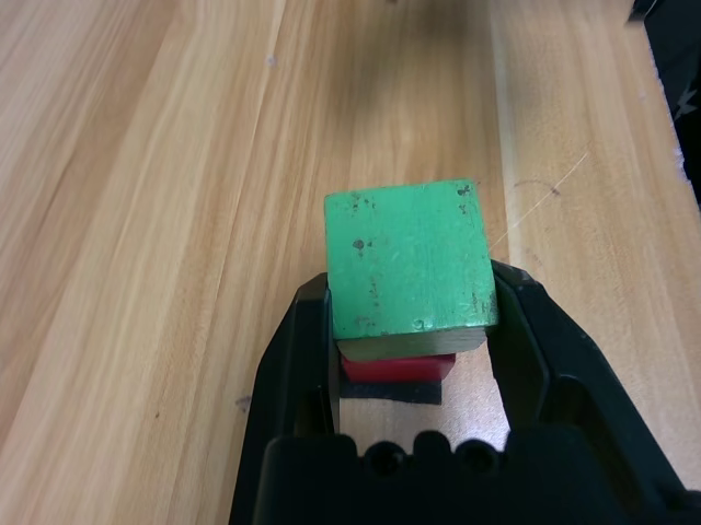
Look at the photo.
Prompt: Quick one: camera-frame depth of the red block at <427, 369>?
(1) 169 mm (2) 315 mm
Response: 1

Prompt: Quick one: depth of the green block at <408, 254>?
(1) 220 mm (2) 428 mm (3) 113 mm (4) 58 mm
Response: 3

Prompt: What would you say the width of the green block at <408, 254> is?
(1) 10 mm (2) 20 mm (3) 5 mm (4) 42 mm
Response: 4

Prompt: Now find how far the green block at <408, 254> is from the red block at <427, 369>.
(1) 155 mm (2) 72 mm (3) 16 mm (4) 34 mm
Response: 2

